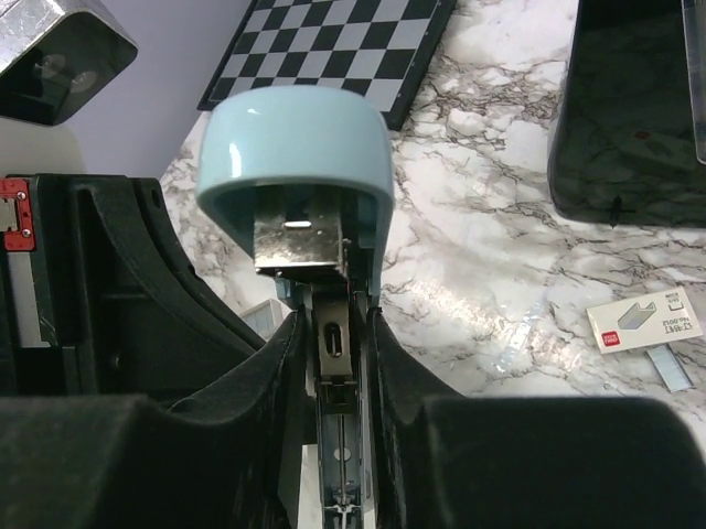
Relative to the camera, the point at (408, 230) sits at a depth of 378 millimeters.
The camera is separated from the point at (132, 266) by 136 millimeters.
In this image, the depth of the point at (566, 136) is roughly 240 millimeters.
